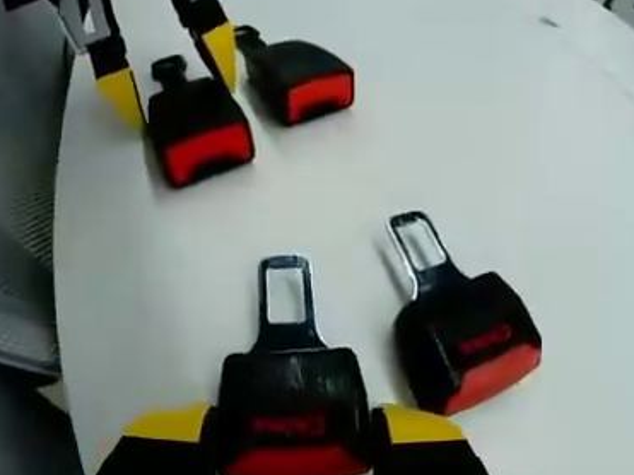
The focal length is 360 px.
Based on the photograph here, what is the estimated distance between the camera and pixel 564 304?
0.521 feet

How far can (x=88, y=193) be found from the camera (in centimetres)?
18.9

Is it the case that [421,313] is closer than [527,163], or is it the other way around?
[421,313]

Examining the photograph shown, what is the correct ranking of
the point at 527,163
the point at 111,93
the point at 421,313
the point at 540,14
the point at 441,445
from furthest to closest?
1. the point at 540,14
2. the point at 527,163
3. the point at 111,93
4. the point at 421,313
5. the point at 441,445

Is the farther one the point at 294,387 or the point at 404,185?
the point at 404,185

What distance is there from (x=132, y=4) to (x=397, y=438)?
547 mm

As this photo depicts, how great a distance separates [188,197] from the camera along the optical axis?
0.617 feet

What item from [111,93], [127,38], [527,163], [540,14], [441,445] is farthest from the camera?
[540,14]

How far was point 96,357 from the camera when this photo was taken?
13.7cm

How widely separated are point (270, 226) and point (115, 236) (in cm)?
8.5

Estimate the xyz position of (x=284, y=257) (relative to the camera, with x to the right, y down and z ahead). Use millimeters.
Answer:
(-15, 9, 165)

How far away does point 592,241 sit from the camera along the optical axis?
18.0 cm

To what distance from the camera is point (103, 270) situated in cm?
16.1

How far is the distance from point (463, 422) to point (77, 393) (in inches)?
6.70

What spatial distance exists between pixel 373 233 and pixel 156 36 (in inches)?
11.95

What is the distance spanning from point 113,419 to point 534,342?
17.6cm

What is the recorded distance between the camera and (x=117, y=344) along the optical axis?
14.2cm

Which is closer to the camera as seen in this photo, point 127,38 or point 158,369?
point 158,369

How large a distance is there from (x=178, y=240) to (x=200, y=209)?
0.021m

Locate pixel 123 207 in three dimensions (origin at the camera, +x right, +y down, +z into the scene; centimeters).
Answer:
(-10.9, -1.7, 18.4)

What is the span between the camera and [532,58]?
0.987 feet

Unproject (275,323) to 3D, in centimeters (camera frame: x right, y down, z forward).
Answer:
(-1.6, 3.5, 14.4)

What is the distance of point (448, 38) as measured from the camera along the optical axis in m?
0.304
